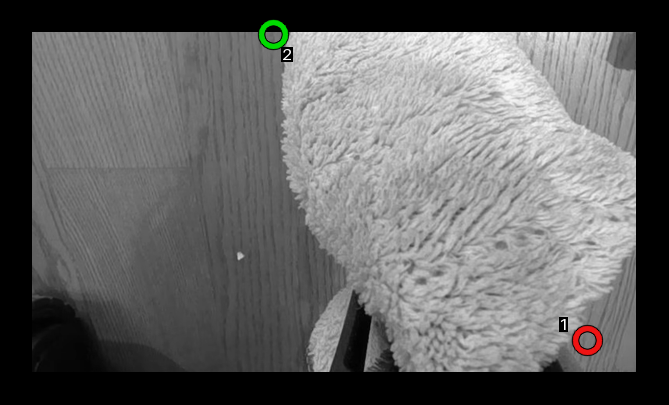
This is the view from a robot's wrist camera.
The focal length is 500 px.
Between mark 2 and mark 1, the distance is 15.3in.
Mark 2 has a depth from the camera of 15.6in.
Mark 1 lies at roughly 17.8in from the camera.
